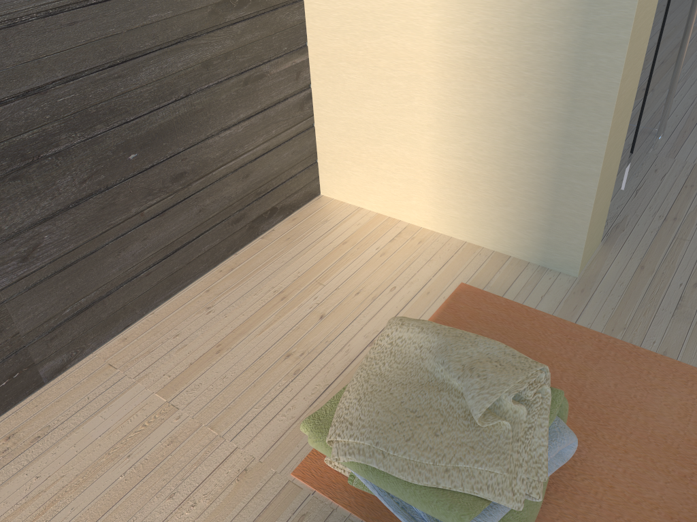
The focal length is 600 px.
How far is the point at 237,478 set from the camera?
117 centimetres

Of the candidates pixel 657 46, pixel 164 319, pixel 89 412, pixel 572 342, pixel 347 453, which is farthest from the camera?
pixel 657 46

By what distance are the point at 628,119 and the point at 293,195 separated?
0.99m

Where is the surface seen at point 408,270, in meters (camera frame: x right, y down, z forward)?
(0.17, 0.03, 1.69)

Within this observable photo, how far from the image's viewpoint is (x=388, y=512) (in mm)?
1097

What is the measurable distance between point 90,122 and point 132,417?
25.2 inches

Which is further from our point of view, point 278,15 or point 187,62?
point 278,15

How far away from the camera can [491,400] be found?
3.38 feet

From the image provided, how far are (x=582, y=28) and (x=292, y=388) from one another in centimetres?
101

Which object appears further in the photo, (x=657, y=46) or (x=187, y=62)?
(x=657, y=46)

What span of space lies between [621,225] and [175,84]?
52.4 inches

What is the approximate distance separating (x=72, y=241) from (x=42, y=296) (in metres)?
0.13

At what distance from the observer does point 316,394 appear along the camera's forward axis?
1337 mm

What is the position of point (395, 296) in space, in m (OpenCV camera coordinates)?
(0.12, 0.09, 1.60)

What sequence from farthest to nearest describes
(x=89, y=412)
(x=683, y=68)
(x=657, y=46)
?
1. (x=683, y=68)
2. (x=657, y=46)
3. (x=89, y=412)

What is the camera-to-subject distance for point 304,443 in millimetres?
1232

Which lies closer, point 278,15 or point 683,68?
point 278,15

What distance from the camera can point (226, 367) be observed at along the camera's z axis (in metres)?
1.42

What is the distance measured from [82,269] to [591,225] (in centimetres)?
126

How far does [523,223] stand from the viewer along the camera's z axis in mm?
1642

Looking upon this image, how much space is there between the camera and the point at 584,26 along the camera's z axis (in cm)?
130

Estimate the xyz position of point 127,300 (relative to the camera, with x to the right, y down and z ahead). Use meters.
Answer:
(-0.56, 0.10, 1.52)

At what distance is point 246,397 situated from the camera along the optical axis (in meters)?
1.34
